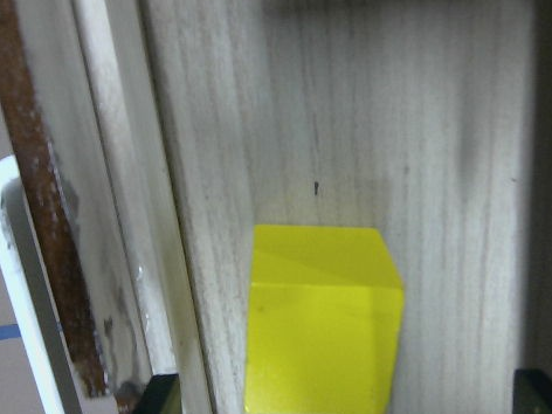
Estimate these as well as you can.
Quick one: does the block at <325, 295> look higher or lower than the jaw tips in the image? higher
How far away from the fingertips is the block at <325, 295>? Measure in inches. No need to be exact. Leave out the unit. 1
